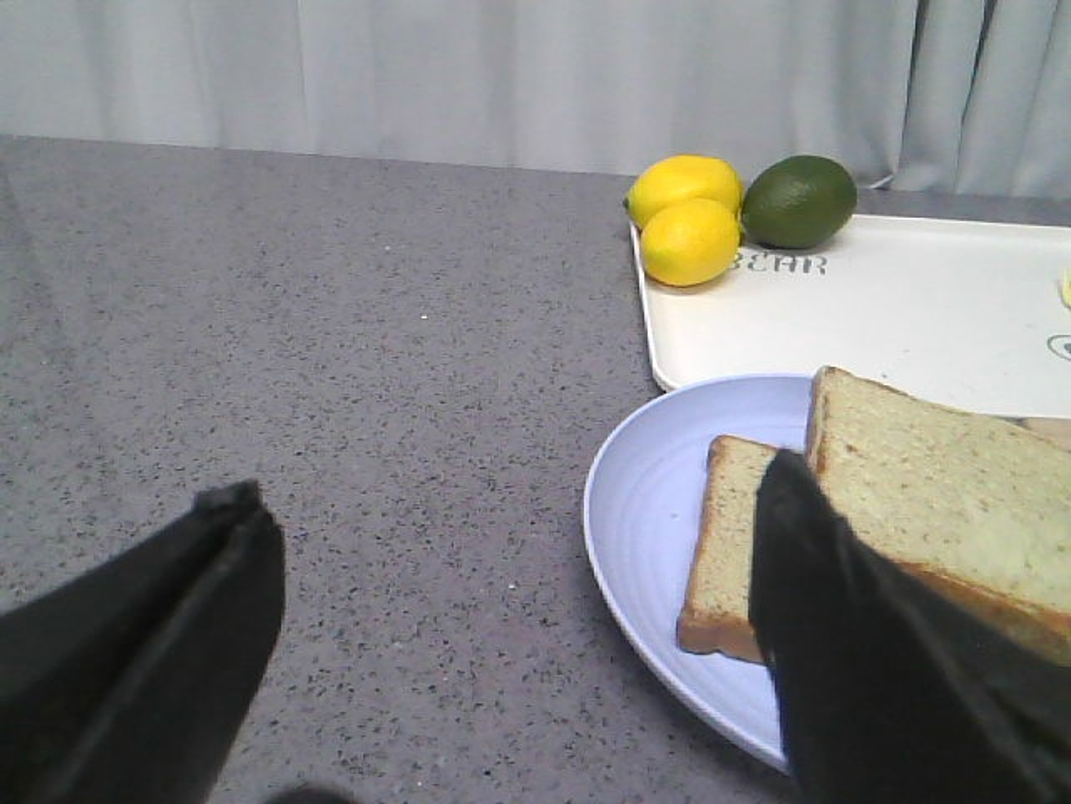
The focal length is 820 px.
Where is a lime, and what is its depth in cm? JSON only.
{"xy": [797, 203], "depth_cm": 58.6}
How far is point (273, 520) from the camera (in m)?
0.101
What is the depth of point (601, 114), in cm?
72.2
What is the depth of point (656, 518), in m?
0.370
